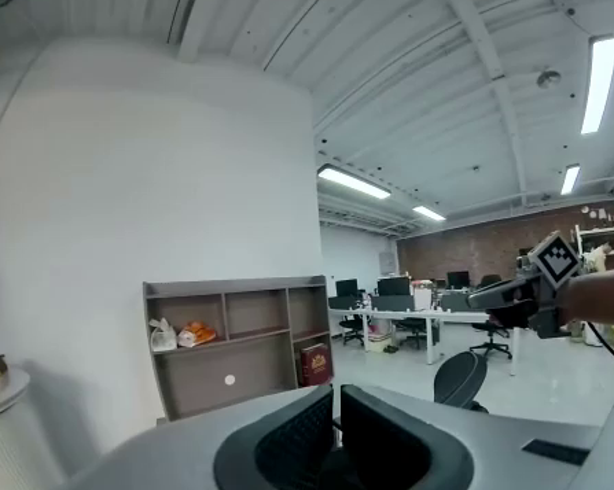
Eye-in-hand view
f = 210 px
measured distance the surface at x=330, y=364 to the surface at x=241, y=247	80.1 cm
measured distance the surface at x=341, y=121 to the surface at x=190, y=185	171.1 cm
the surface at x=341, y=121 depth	205.6 cm
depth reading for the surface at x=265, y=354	100.6 cm
